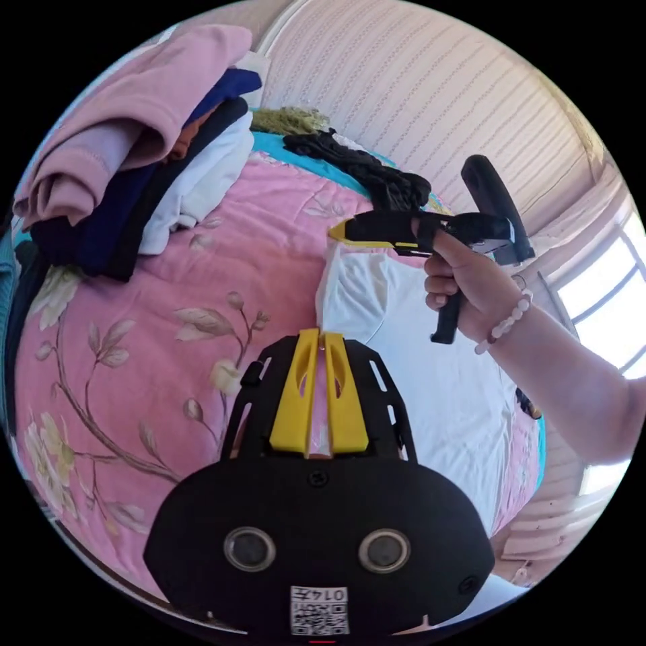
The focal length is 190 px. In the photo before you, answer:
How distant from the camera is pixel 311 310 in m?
0.229

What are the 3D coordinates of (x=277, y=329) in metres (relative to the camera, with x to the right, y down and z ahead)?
(-0.052, 0.000, 0.200)

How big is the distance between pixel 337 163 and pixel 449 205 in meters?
1.483

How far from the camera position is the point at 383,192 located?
466 millimetres

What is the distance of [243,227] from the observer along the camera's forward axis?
9.45 inches

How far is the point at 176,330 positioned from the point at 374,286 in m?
0.278

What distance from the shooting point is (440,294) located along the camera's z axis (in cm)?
15.6

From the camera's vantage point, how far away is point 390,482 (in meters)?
0.043

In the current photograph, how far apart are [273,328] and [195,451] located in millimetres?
142

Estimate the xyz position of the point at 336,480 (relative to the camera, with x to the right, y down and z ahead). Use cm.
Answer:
(0.3, 4.4, 4.5)

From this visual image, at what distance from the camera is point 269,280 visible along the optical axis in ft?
0.723

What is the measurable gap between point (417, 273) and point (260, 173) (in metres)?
0.424

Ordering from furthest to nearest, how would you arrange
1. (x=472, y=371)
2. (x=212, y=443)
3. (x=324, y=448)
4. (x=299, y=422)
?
(x=472, y=371) > (x=324, y=448) > (x=212, y=443) > (x=299, y=422)

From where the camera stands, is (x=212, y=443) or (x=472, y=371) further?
(x=472, y=371)

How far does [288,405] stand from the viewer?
2.85 inches

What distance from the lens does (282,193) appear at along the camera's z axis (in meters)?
0.316

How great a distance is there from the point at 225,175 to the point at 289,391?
0.349 m

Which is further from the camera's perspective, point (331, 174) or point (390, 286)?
point (331, 174)

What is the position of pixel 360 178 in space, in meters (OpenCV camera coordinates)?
(0.119, -0.521, 0.527)

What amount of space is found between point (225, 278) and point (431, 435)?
36.2 cm

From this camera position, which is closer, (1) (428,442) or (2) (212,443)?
(2) (212,443)

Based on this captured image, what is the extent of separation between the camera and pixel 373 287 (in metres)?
0.296

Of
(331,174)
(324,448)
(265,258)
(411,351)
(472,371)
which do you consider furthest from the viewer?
(331,174)
